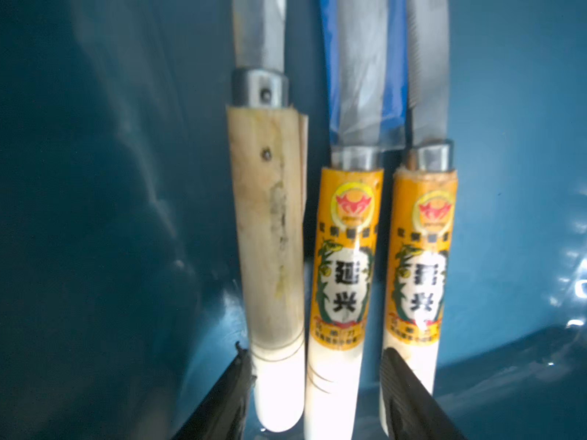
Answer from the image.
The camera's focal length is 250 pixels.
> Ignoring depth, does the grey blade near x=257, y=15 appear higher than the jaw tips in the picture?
Yes
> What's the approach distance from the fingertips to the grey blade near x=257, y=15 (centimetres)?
Approximately 1.8 cm
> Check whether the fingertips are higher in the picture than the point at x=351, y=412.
Yes
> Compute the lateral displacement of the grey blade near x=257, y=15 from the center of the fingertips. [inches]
Left 0.6 in
